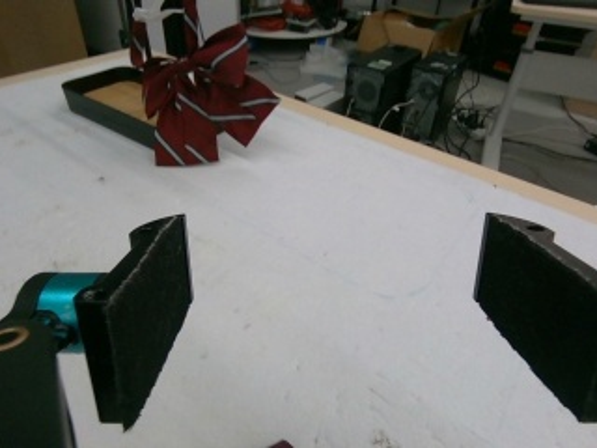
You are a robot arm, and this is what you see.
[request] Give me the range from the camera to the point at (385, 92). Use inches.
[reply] 63.1 inches
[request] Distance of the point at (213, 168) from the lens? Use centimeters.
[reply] 40.1 centimeters
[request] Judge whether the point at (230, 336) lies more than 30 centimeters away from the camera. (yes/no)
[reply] no
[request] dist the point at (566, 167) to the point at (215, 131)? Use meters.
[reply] 1.853 meters
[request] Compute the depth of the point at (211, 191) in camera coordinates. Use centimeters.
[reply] 37.2 centimeters
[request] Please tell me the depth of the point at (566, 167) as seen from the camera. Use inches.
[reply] 69.6 inches
